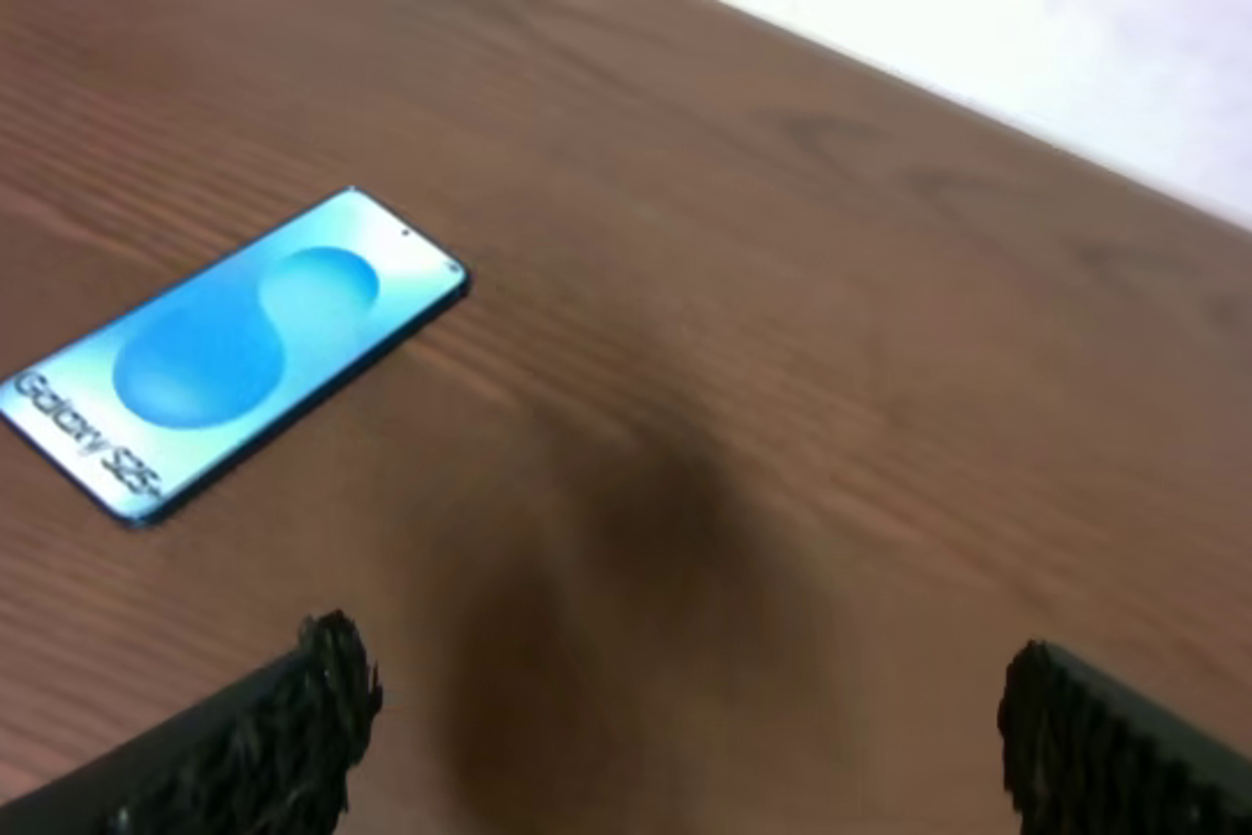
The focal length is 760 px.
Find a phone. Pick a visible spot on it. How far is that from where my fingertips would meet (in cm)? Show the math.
Where the fingertips would meet: pixel (680, 685), depth ≈ 9.5 cm
Phone: pixel (175, 390), depth ≈ 27.1 cm
Ahead = object depth - fingertip depth = 27.1 - 9.5 = 17.6 cm
Right of the fingertips ≈ -18.5 cm
Down from the fingertips ≈ -4.4 cm
Distance = sqrt(ahead^2 + right^2 + down^2) = sqrt(17.6^2 + (-18.5)^2 + (-4.4)^2) = 25.9 cm
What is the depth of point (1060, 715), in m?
0.08
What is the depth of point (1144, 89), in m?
0.47
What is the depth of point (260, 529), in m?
0.26
